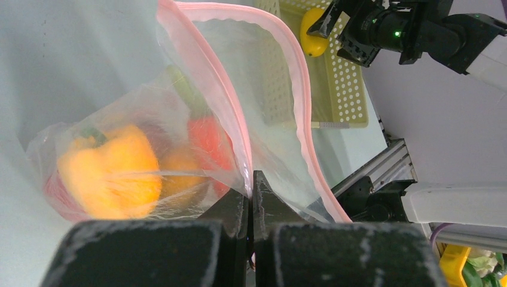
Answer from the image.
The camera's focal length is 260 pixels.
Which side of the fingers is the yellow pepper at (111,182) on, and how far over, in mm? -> Left 153 millimeters.
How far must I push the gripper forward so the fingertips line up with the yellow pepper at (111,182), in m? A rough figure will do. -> 0.06 meters.
